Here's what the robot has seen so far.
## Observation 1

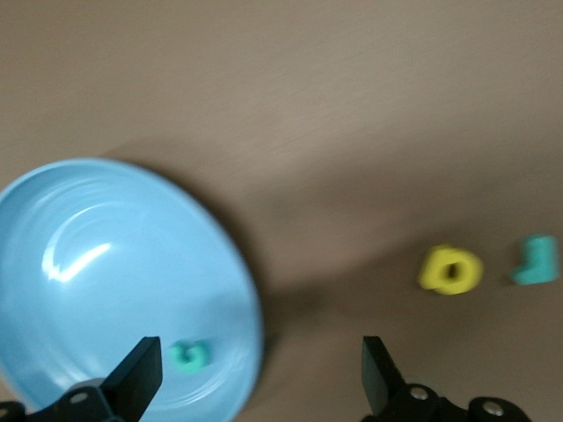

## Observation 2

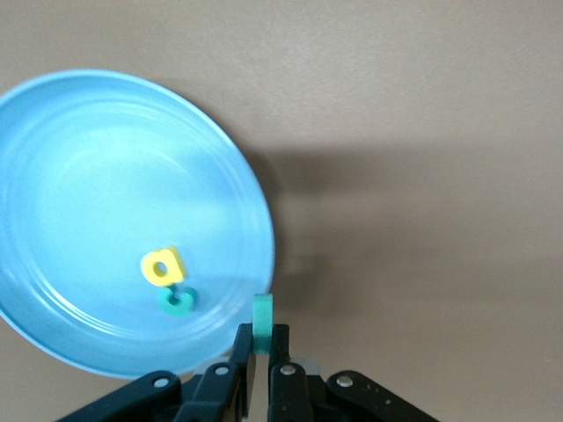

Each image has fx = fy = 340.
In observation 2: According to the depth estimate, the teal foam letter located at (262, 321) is 148 mm from the camera.
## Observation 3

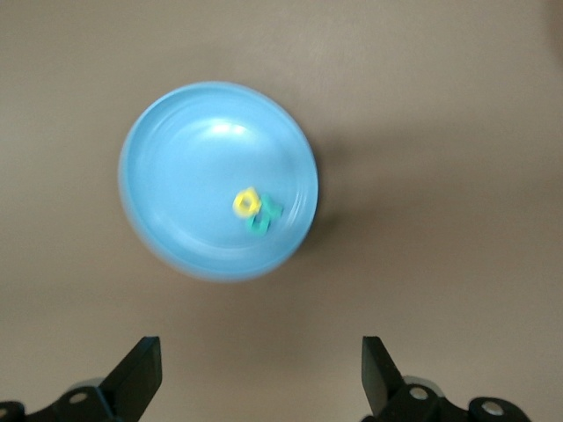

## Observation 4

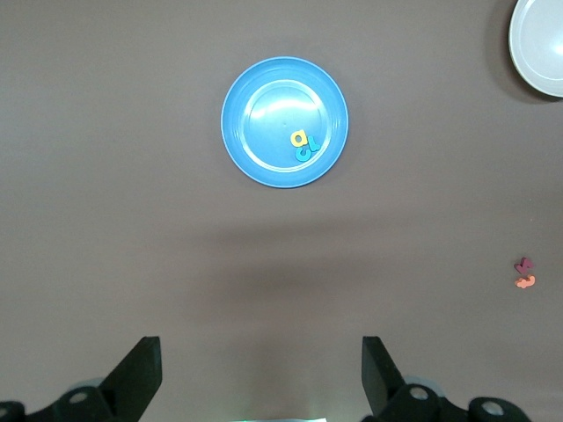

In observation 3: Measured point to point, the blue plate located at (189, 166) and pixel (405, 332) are 309 mm apart.
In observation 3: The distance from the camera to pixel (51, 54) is 328 mm.
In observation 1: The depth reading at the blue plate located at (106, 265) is 225 mm.
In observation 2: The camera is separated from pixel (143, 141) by 208 mm.
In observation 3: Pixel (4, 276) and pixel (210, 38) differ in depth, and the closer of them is pixel (210, 38).
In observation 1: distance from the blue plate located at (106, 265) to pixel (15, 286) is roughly 70 mm
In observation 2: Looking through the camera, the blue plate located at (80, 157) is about 213 mm away.
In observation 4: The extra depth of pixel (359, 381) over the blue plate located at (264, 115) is 97 mm.
